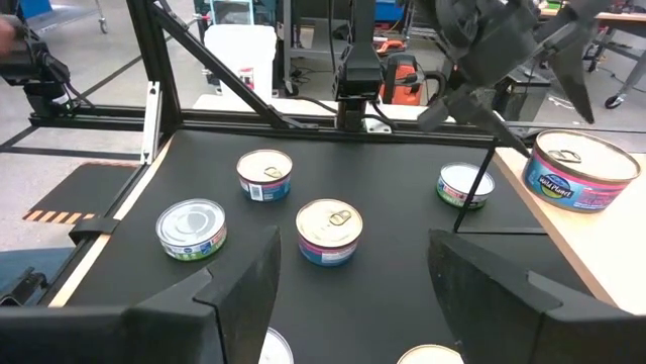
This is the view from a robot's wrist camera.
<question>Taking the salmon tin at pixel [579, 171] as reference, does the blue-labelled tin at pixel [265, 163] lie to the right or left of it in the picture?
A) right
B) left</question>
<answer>B</answer>
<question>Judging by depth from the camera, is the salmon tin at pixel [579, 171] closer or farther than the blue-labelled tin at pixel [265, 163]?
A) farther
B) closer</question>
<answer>B</answer>
